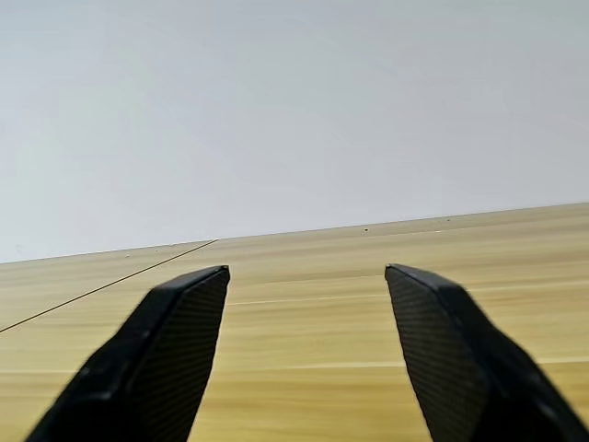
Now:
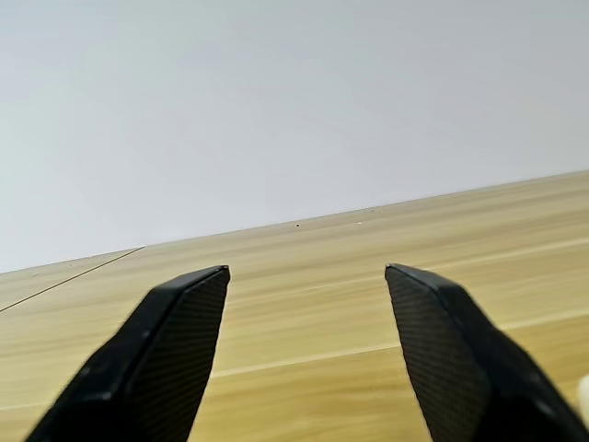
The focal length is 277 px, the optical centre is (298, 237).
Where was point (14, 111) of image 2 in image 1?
[124, 113]
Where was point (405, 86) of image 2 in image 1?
[501, 91]
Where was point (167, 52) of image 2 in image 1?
[263, 61]
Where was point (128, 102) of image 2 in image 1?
[223, 108]
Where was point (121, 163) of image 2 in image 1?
[212, 163]
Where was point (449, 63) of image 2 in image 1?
[552, 69]
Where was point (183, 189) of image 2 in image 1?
[263, 189]
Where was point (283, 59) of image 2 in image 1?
[373, 65]
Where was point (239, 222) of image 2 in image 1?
[312, 224]
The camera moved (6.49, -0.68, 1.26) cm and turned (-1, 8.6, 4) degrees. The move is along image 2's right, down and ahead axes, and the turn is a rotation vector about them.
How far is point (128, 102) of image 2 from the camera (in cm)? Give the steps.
In image 1: (223, 108)
Lens distortion: small
With the camera's turn undone = (223, 108) rotated by (1, -8.6, -4) degrees = (165, 102)
Disparity in x = 165 - 128 = 37 px
Pixels from centre = 165 - 298 = -133 px
Depth = (focal length · move right - pixels from centre · move ahead) / disparity = (277 · 6.49 - (-133) · 1.26) / 37 = (1797.73 - (-167.58)) / 37 = 1965.31 / 37 = 53.1 cm
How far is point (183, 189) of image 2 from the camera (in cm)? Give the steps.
In image 1: (263, 189)
Lens distortion: small
With the camera's turn undone = (263, 189) rotated by (1, -8.6, -4) degrees = (216, 187)
Disparity in x = 216 - 183 = 33 px
Pixels from centre = 216 - 298 = -82 px
Depth = (focal length · move right - pixels from centre · move ahead) / disparity = (277 · 6.49 - (-82) · 1.26) / 33 = (1797.73 - (-103.32)) / 33 = 1901.05 / 33 = 57.6 cm
